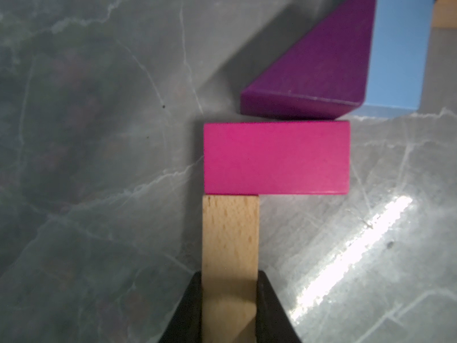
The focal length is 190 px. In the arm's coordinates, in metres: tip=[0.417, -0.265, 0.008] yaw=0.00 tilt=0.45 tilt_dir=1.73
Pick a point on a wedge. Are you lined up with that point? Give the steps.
Wedge: pixel (320, 68)
Where the gripper would land: (233, 280)
Error right in the picture ≈ 0.033 m
Error up in the picture ≈ 0.085 m
Picture right, in the arm's axes = (cos(yaw), sin(yaw)) = (cos(0.00), sin(0.00)) = (1.000, 0.000)
Picture up, in the arm's axes = (-sin(yaw), cos(yaw)) = (0.000, 1.000)
Move = error right × picture right + error up × picture up = 0.033 × (1.000, 0.000) + 0.085 × (0.000, 1.000) = (0.033, 0.085) m
Goal = tip + move = (0.417, -0.265) + (0.033, 0.085) = (0.450, -0.180) m
Distance to move = √(0.033² + 0.085²) = 0.091 m
Lined up (within 0.02 m)? 0.091 ≥ 0.02, so no
